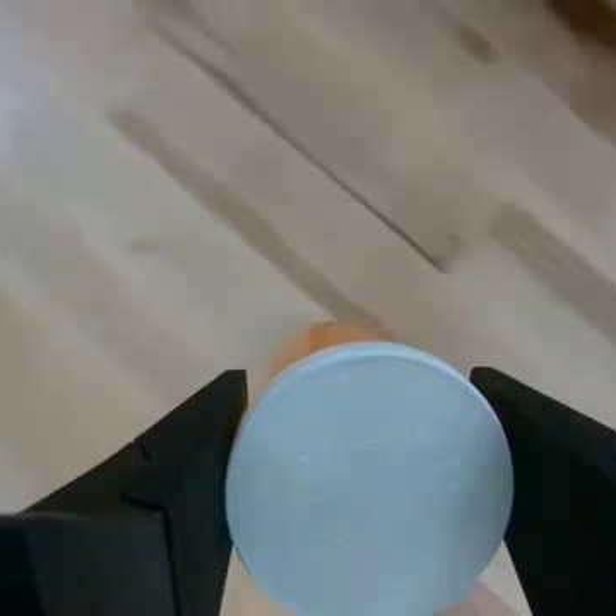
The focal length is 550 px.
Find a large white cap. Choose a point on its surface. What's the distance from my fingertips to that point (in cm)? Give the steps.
Where the fingertips would meet: at (377, 401), depth ≈ 10.9 cm
Large white cap: at (370, 486), depth ≈ 7.9 cm
Ahead = object depth - fingertip depth = 7.9 - 10.9 = -3.0 cm
Right of the fingertips ≈ -0.4 cm
Down from the fingertips ≈ 0.7 cm
Distance = √(ahead² + right² + down²) = √((-3.0)² + (-0.4)² + 0.7²) = 3.1 cm
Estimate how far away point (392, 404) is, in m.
0.078
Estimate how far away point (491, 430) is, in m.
0.080
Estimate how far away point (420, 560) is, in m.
0.080
